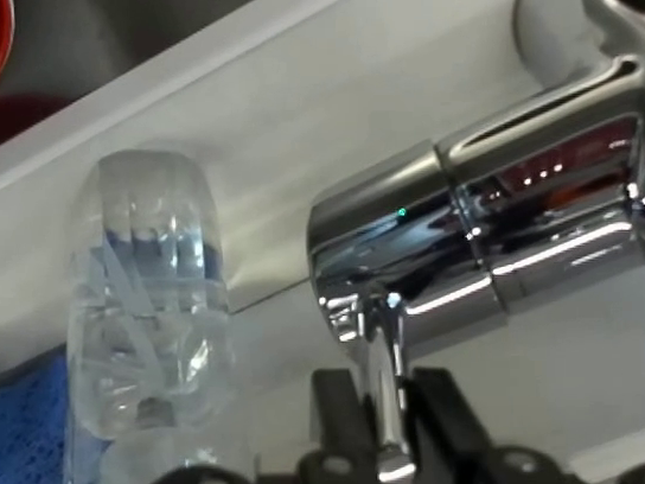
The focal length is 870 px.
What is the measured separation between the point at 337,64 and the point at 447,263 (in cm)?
7.7

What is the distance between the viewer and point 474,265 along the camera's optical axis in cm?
20.0

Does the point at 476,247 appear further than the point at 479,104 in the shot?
No

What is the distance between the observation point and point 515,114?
20.8cm

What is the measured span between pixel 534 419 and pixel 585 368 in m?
0.02

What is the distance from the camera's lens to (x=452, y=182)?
0.666ft

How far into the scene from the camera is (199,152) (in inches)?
10.17

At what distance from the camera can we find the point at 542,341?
250 millimetres

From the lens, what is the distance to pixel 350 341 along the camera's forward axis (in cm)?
19.9

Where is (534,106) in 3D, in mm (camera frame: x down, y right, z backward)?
(-30, 47, -207)

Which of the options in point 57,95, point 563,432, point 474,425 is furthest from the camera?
point 57,95

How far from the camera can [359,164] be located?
27.3cm

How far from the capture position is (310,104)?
255 mm

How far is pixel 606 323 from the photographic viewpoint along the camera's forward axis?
246 millimetres

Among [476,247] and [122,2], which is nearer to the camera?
[476,247]

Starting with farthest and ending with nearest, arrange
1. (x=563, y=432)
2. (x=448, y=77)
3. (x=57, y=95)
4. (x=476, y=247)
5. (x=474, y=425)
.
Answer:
(x=57, y=95) → (x=448, y=77) → (x=563, y=432) → (x=476, y=247) → (x=474, y=425)

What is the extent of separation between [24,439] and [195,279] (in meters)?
0.09

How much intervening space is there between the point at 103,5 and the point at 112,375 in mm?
150

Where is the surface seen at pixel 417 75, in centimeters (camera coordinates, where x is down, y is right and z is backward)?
(-4.7, 2.6, -25.6)

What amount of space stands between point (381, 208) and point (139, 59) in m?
0.11

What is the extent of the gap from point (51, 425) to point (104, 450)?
0.08m

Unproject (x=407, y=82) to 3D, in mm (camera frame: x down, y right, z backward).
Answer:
(-45, 23, -257)

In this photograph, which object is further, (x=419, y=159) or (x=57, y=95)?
(x=57, y=95)
